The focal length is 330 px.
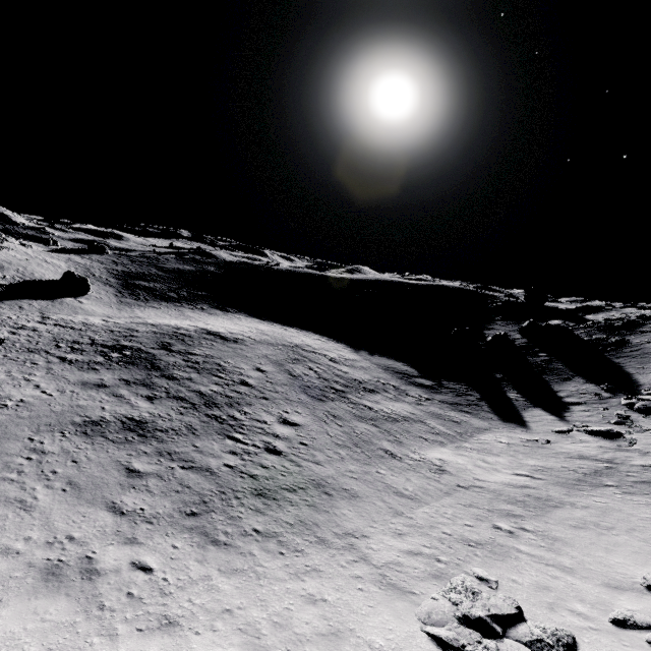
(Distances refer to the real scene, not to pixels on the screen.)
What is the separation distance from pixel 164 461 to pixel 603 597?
16291 mm

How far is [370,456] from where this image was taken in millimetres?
18078

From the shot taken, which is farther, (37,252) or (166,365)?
(37,252)

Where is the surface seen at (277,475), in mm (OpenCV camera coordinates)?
(-2221, 6896, 14961)

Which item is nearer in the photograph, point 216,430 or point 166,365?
point 216,430

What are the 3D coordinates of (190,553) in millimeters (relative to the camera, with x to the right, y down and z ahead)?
(-4221, 7153, 10195)

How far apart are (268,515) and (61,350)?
21.2m

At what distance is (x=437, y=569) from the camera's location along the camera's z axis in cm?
1065

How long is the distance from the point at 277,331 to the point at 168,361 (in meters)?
17.6

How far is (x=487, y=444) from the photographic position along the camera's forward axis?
70.1 feet

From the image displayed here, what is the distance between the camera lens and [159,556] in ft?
32.4

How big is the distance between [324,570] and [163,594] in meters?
4.61

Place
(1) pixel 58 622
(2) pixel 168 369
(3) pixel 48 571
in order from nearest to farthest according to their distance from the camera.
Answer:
(1) pixel 58 622 < (3) pixel 48 571 < (2) pixel 168 369

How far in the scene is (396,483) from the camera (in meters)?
15.9

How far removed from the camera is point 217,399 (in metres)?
20.9

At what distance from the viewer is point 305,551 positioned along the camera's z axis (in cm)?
1102

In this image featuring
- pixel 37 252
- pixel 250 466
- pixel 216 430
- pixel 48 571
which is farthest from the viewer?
pixel 37 252

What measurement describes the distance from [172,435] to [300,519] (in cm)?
806

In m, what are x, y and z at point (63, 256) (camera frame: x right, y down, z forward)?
(-41.49, -10.88, 51.56)

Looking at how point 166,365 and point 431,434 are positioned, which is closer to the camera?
point 431,434

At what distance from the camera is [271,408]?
21.1 metres

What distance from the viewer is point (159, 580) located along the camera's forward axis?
913 centimetres

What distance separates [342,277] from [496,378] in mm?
48024
